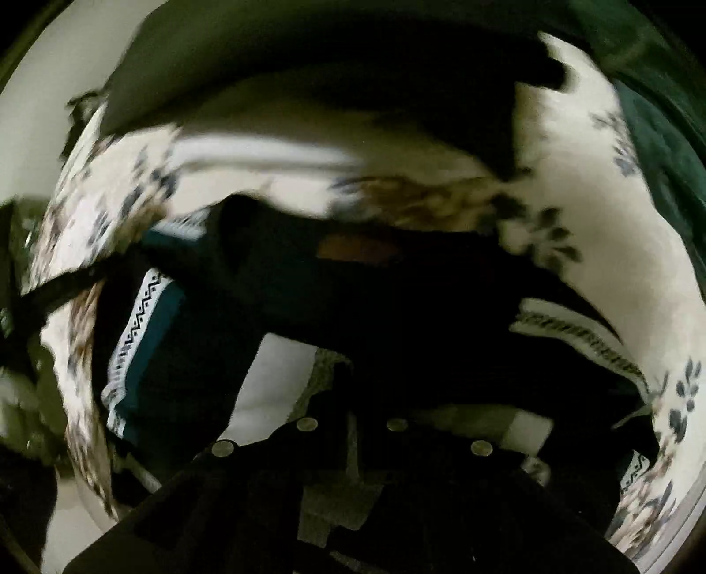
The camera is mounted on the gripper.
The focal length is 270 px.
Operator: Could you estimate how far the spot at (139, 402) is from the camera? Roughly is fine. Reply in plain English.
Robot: Somewhere near 0.13 meters.
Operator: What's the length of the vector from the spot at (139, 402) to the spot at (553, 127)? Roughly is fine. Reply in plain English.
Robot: 0.29 meters
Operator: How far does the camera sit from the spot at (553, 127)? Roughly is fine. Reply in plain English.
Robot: 0.09 meters from the camera.
